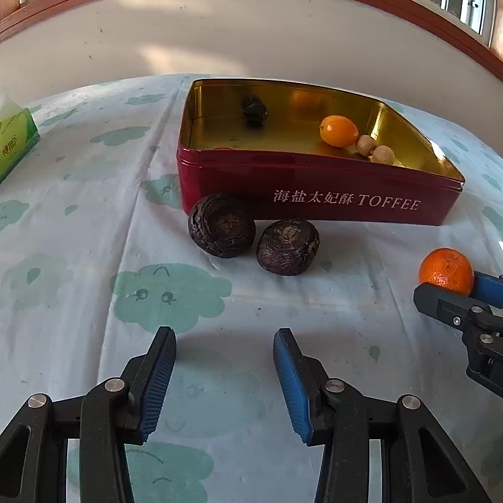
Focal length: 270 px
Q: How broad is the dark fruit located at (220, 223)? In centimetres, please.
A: around 3.8 centimetres
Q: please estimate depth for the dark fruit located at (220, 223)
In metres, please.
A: around 0.146 metres
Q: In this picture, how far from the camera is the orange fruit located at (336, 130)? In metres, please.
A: around 0.234 metres
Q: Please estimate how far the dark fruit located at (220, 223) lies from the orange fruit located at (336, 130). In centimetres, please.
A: around 18.6 centimetres
